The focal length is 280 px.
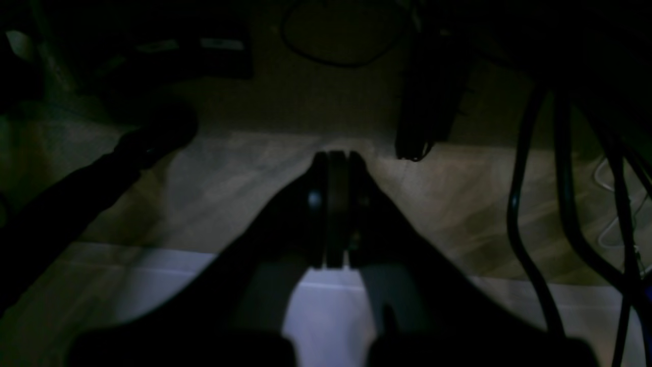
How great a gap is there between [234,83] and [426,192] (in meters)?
0.55

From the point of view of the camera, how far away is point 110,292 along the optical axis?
2.833 ft

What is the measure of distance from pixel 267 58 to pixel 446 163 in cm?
48.4

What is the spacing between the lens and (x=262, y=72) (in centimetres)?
57.7

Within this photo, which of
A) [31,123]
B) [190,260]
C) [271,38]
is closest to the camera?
[271,38]

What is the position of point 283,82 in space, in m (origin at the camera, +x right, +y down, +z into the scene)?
(-0.101, -0.220, 0.586)

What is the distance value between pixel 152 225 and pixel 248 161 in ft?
1.64

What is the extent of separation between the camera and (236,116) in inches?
25.64

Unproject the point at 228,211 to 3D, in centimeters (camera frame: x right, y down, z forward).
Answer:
(-32.6, 8.0, 87.5)

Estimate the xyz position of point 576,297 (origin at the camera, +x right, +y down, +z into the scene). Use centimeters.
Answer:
(86.8, 39.3, 96.5)

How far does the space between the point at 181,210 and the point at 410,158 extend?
72.4cm

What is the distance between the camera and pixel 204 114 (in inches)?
25.69

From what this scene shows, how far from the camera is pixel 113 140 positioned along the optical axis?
2.390 feet

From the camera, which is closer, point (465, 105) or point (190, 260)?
point (465, 105)

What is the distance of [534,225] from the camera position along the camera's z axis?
2.692 feet

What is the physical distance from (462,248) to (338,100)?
2.108ft

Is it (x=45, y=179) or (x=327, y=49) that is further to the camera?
(x=45, y=179)

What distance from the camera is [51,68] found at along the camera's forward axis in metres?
0.60

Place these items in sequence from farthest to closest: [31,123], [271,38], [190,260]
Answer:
1. [190,260]
2. [31,123]
3. [271,38]

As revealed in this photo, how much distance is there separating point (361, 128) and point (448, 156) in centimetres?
22.9

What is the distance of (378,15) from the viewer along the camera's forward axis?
49.2 centimetres

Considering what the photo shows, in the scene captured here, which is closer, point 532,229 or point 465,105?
point 465,105

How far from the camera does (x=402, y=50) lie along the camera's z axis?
1.728ft
